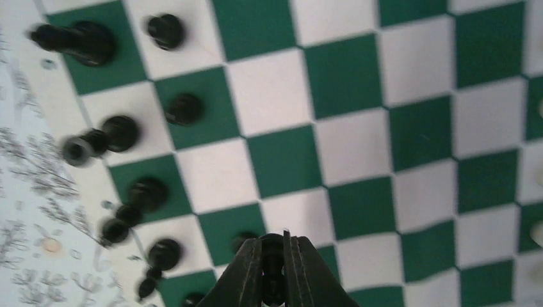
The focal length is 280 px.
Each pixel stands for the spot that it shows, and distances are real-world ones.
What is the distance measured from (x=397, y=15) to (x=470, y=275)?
0.539ft

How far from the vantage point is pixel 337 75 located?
13.6 cm

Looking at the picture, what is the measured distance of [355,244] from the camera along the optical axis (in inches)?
6.44

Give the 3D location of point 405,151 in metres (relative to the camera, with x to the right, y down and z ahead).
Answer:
(0.072, -0.002, 0.148)

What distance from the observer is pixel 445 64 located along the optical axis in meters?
0.14

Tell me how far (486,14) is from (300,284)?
15.3 cm

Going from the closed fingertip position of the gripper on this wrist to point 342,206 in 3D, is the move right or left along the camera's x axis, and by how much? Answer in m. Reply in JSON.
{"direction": "right", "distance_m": 0.038}

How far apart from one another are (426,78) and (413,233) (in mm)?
89

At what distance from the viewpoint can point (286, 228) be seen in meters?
0.16

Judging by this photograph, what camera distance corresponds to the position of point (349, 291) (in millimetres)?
173

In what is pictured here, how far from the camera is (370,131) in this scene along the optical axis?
14.4cm

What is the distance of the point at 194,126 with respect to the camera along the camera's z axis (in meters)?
0.14

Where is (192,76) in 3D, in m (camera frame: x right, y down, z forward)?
(-0.039, -0.039, 0.133)

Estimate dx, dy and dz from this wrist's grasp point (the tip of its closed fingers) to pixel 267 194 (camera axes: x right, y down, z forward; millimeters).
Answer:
(-5, -12, 57)

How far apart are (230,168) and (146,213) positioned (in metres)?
0.05

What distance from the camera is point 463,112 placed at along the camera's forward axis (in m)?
0.14

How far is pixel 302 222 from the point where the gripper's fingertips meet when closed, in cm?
6.5

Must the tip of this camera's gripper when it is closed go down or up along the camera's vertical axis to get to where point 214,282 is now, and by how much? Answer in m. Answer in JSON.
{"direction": "down", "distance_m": 0.044}

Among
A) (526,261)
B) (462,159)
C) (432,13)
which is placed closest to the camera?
(432,13)

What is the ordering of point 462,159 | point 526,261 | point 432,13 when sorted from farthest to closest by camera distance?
point 526,261
point 462,159
point 432,13

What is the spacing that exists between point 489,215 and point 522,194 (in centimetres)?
2.1

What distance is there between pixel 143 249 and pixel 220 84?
0.346 feet

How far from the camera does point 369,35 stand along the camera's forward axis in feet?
0.43

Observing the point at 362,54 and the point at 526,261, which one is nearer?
the point at 362,54

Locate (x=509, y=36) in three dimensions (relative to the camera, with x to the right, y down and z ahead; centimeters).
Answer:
(11.6, -5.9, 13.4)

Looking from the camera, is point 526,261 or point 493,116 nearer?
point 493,116
